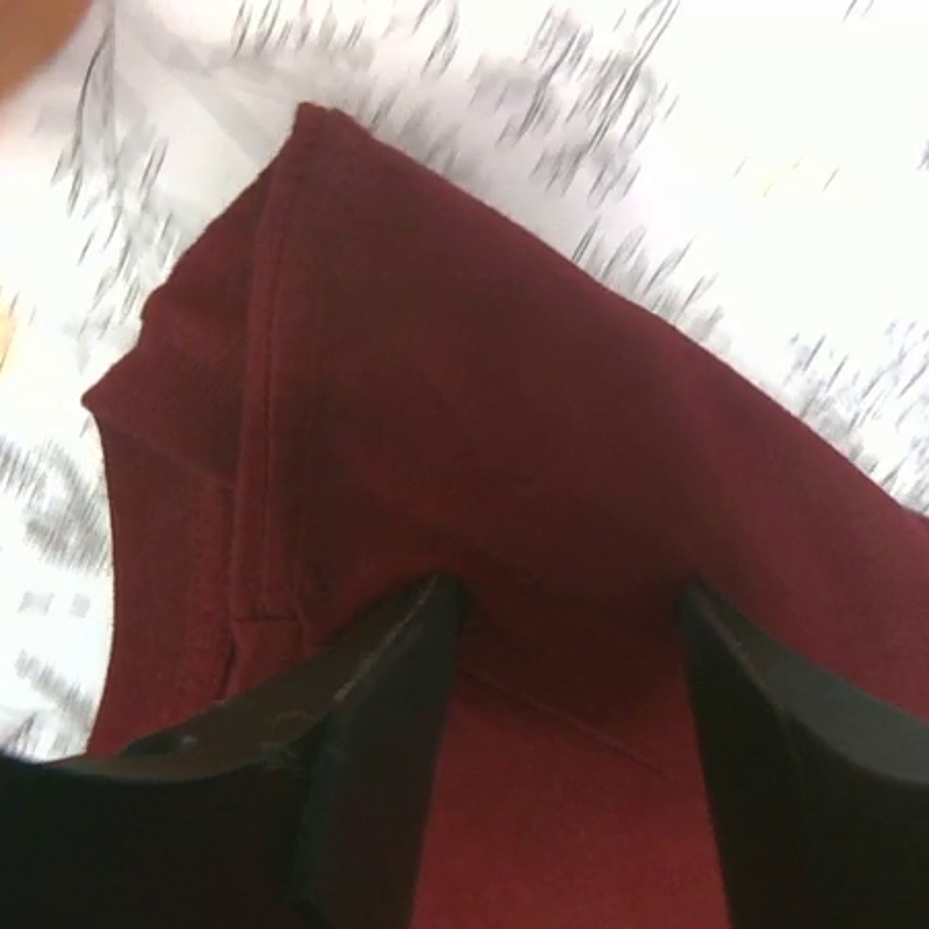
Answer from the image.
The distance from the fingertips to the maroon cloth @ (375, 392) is 5.0cm.
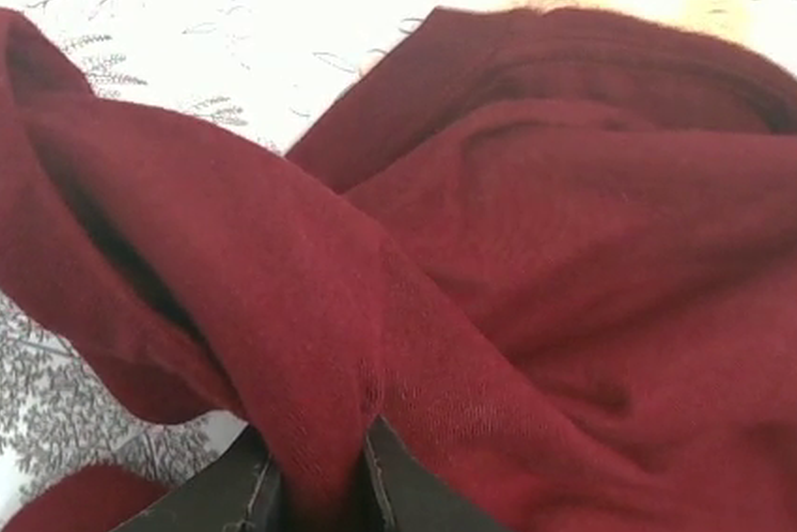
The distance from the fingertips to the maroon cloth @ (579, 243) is 9.1cm.
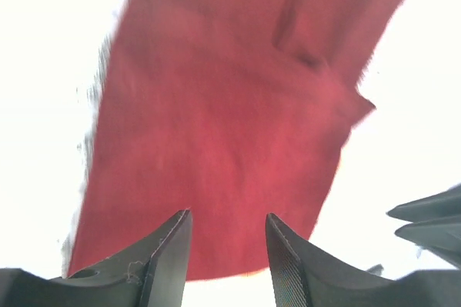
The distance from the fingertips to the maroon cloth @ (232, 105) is 9.8cm.
